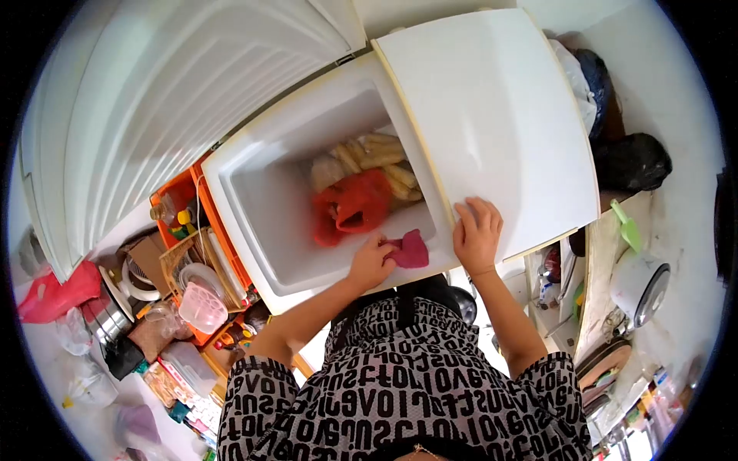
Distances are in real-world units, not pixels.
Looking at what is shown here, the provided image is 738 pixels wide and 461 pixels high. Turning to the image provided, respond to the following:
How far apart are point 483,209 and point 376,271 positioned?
0.797 ft

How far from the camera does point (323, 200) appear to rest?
0.832 meters

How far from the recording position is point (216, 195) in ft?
1.897

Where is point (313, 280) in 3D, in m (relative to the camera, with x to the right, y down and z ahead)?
(-0.155, 0.144, 0.621)

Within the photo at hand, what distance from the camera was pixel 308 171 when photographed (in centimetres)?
99.2

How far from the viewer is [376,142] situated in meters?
1.059

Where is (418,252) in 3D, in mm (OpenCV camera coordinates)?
(106, 54, 518)

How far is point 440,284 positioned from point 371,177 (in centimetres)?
50.8

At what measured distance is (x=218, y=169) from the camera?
56.7 centimetres

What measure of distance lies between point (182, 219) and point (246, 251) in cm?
23.5

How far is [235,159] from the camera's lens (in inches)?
21.89

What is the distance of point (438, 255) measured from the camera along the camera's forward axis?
506 mm

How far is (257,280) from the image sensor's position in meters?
0.636

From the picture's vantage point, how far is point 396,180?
0.984 metres

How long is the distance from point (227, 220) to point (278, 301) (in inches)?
11.06

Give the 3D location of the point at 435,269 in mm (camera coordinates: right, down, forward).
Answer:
(146, 93, 511)
